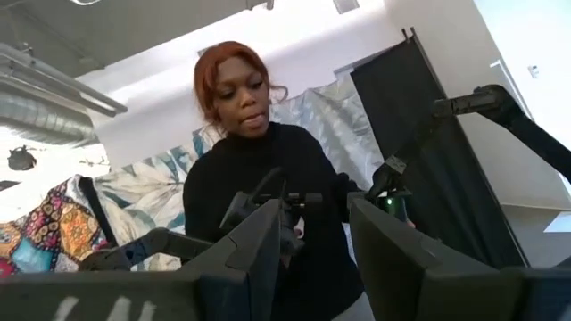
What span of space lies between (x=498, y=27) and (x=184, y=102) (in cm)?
239.4

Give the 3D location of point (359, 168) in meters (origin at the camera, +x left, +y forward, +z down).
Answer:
(-0.508, 2.103, 0.052)

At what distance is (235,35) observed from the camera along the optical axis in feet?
8.157

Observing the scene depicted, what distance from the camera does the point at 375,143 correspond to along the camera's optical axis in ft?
6.976

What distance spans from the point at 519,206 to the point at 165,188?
3.246 meters

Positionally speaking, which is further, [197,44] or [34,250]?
[197,44]

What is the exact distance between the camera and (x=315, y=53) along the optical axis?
8.051 ft

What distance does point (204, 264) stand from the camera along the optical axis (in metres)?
0.060

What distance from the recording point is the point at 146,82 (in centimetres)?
243.0

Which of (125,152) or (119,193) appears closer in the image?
(119,193)

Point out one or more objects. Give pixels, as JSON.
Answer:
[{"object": "person", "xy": [259, 178]}]

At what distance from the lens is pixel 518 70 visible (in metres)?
1.948

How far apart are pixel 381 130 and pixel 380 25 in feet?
3.271

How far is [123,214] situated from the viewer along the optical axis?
5.096ft

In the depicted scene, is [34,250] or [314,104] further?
[314,104]

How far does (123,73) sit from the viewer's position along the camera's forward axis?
2.420 m

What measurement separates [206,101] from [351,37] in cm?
214.9

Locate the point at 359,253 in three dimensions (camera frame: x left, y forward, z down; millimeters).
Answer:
(-22, 94, 30)
